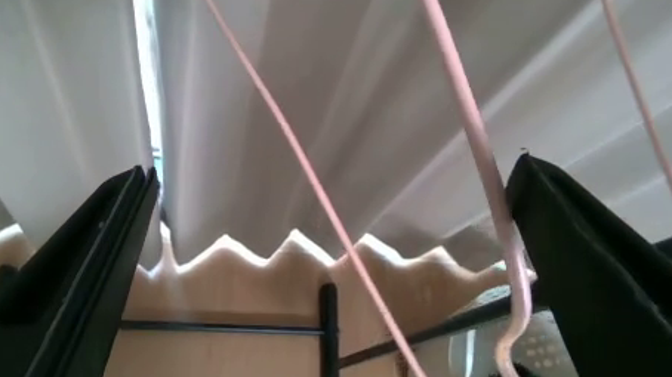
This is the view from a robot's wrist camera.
Q1. Is point (279, 291) more distant from the camera than 600 millimeters?
A1. yes

Q2. distance camera point (156, 281)
(Unit: mm)
A2. Seen from the camera, point (156, 281) lies at a depth of 1091 millimeters.

Q3. Does point (279, 321) appear deeper in the image than point (360, 212)?
A3. yes

Q4. At what distance from the camera does point (357, 216) appear, in mm?
A4. The image puts point (357, 216) at a depth of 944 millimeters.

Q5. Check the photo: how much farther is point (237, 238) than point (172, 173), in mm?
A5. The depth gap between point (172, 173) and the farther point (237, 238) is 364 millimeters.

